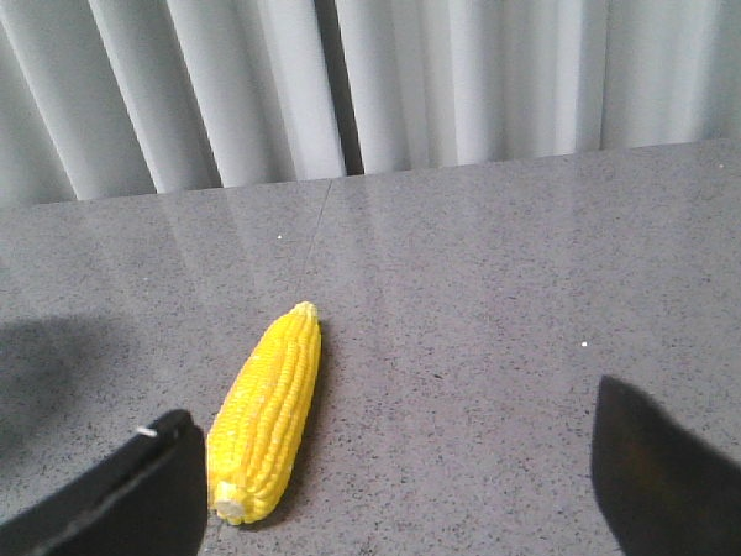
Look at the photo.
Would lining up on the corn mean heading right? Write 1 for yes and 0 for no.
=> 0
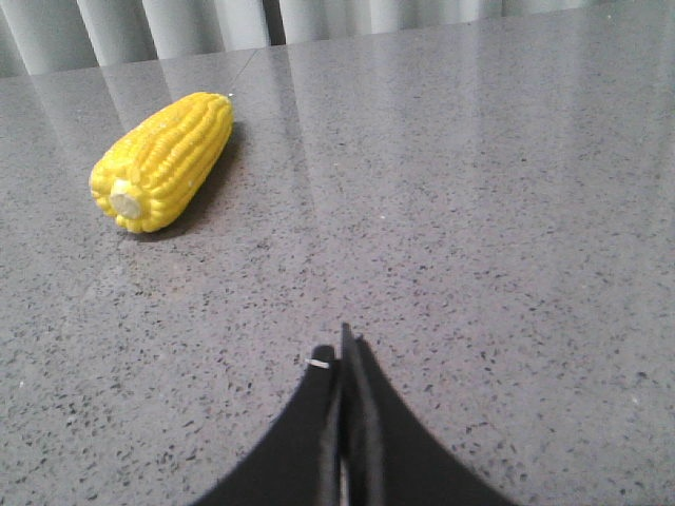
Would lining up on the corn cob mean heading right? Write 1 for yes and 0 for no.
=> 0
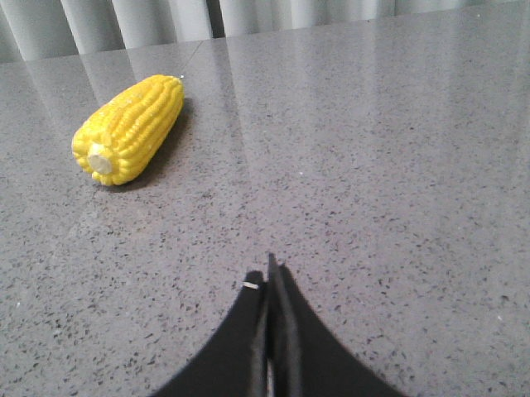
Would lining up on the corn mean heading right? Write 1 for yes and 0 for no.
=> 0
